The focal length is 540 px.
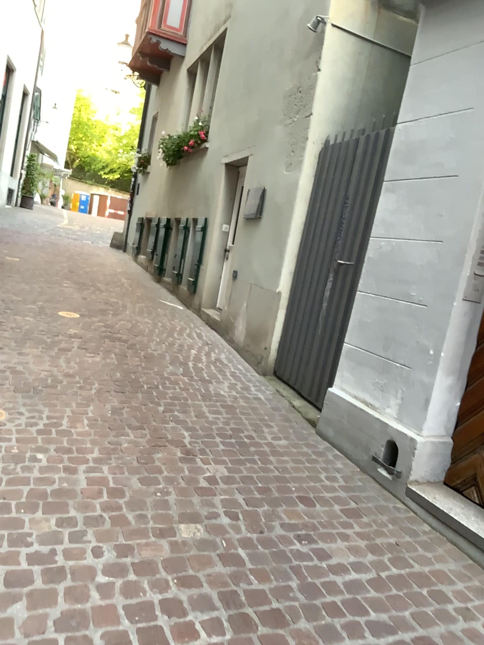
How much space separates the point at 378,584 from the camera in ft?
6.91

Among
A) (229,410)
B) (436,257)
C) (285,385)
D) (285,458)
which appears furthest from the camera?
(285,385)

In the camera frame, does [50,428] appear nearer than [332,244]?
Yes

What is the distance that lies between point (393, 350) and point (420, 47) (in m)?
1.83

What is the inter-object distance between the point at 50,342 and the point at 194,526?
105 inches

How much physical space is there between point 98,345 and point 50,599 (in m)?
3.05

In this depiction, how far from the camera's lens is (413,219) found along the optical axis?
3107 mm

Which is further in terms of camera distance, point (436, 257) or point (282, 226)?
point (282, 226)

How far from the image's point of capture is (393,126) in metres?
3.54

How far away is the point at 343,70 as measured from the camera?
4559 mm

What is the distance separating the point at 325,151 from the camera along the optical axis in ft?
14.6

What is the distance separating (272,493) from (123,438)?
2.90 feet

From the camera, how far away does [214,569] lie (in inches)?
79.2

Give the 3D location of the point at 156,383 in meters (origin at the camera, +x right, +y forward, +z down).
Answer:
(-0.63, 4.02, 0.50)

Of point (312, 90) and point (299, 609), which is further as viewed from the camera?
point (312, 90)

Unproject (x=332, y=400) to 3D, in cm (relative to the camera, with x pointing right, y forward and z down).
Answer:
(60, 356, 56)

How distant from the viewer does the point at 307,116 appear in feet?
15.3

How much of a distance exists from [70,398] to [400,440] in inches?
79.0

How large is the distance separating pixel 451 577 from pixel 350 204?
8.56 feet

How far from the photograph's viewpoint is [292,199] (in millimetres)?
4652

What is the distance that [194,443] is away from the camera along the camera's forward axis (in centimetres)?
310

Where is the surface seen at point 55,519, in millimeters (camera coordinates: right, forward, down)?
(-739, 2145, 811)

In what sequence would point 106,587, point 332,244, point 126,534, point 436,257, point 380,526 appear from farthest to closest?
point 332,244
point 436,257
point 380,526
point 126,534
point 106,587
